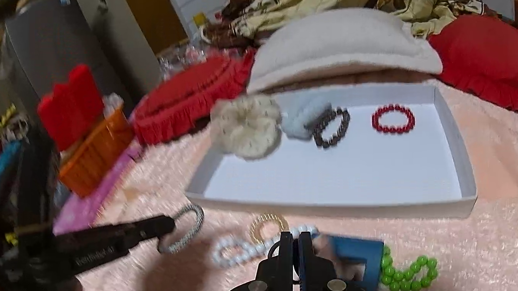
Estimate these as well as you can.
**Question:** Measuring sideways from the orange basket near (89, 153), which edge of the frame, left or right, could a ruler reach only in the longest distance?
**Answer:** right

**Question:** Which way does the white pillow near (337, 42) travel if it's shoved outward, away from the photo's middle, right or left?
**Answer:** right

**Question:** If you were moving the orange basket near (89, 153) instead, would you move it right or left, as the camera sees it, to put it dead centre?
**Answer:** right

